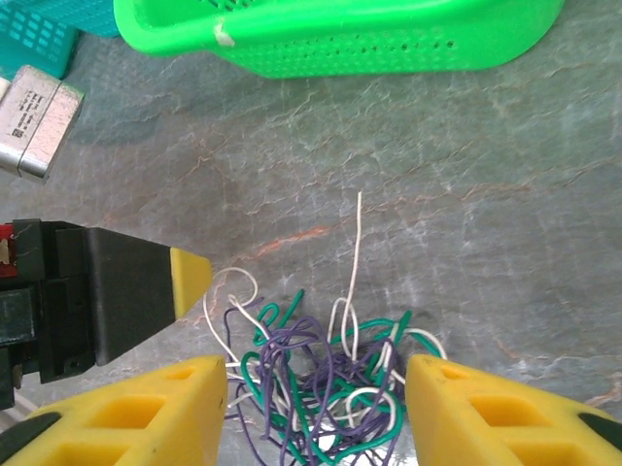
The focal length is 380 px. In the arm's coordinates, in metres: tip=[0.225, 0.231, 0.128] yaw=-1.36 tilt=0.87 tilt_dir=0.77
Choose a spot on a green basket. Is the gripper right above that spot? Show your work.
Green basket: pixel (275, 38)
Spot straight below the gripper: (438, 349)
Error right in the image ~ -0.032 m
Error up in the image ~ 0.128 m
Image right, in the arm's axes = (cos(yaw), sin(yaw)) = (cos(-1.36), sin(-1.36)) = (0.209, -0.978)
Image up, in the arm's axes = (-sin(yaw), cos(yaw)) = (0.978, 0.209)
Move = error right * image right + error up * image up = -0.032 * (0.209, -0.978) + 0.128 * (0.978, 0.209) = (0.118, 0.058) m
Target = tip + move = (0.225, 0.231) + (0.118, 0.058) = (0.343, 0.289) m
Length of the move = sqrt(0.118**2 + 0.058**2) = 0.131 m
Lined up (within 0.02 m)? 0.131 >= 0.02, so no
